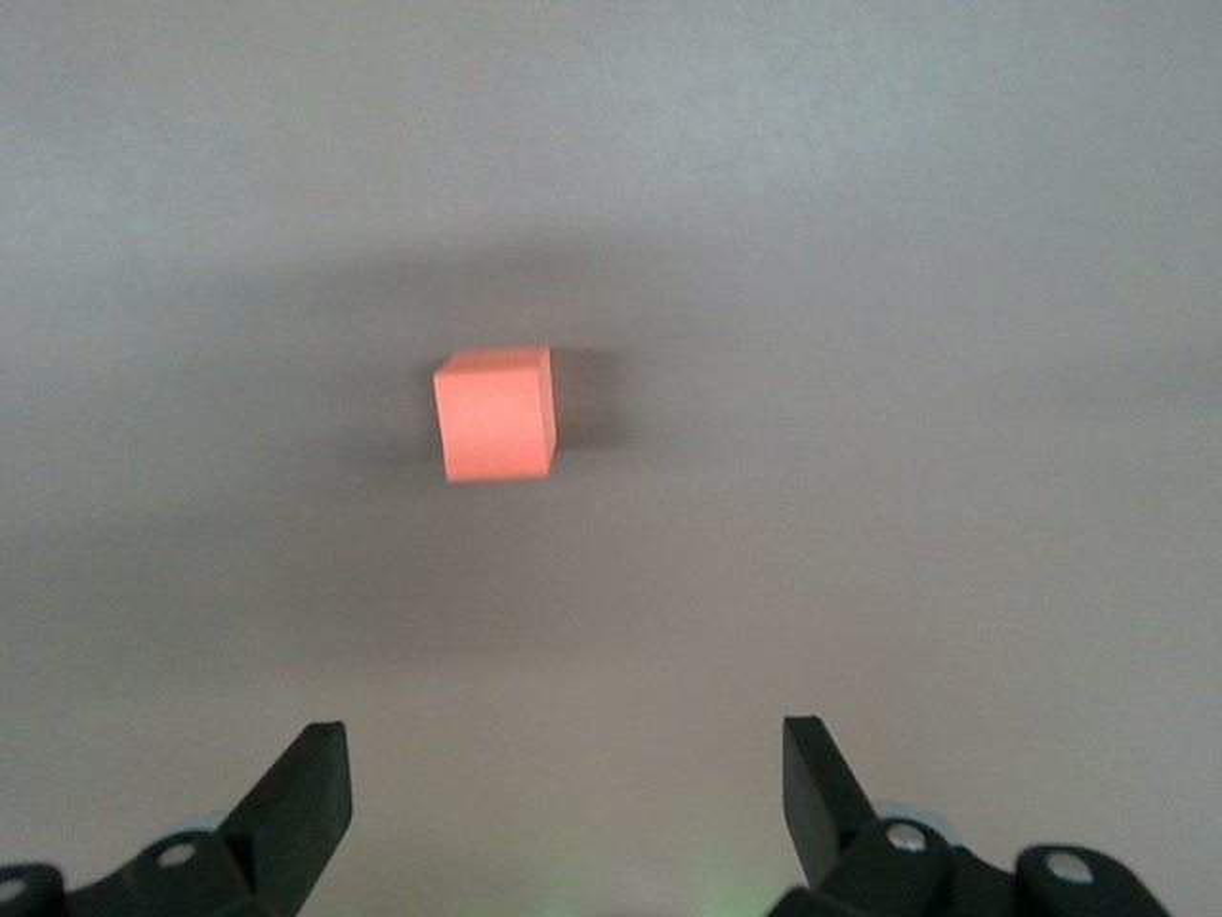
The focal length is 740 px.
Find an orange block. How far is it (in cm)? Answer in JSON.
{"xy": [493, 392], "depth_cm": 41.3}
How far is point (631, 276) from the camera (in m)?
0.45
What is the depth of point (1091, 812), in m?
0.58
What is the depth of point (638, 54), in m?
0.40
